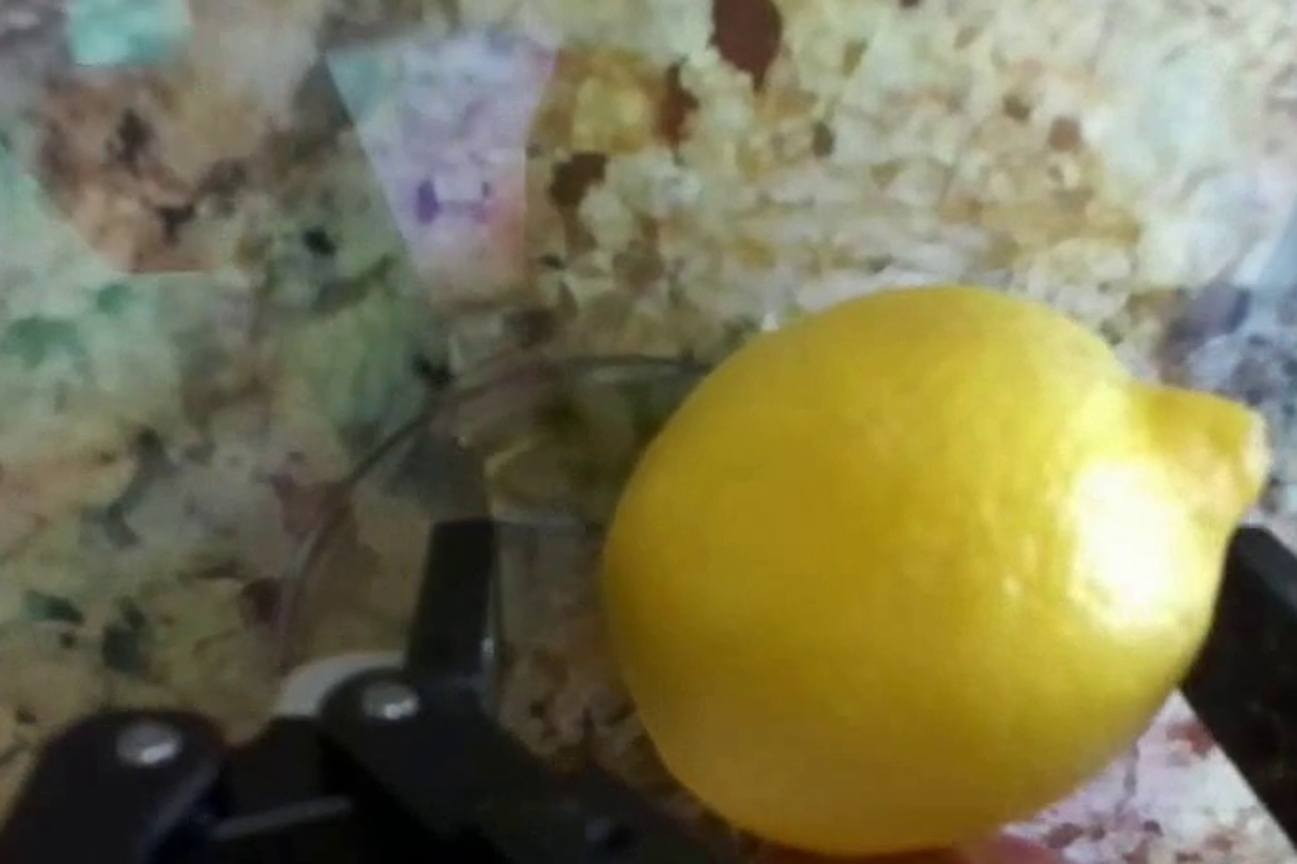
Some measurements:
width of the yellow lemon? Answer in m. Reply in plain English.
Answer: Side to side, the width of the yellow lemon is about 0.060 m.
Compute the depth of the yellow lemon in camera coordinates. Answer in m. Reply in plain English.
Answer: The distance between the lens and the yellow lemon is 0.134 m.
